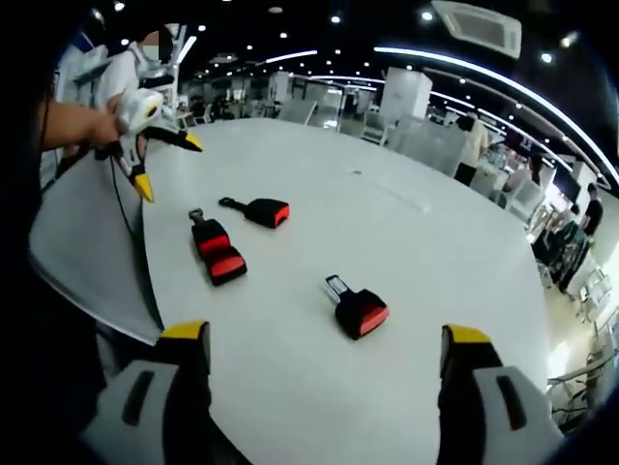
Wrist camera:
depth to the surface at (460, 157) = 83 cm.
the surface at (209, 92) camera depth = 428 cm.
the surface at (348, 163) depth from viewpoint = 71 cm.
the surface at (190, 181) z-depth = 46 cm.
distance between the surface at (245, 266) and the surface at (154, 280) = 14 cm.
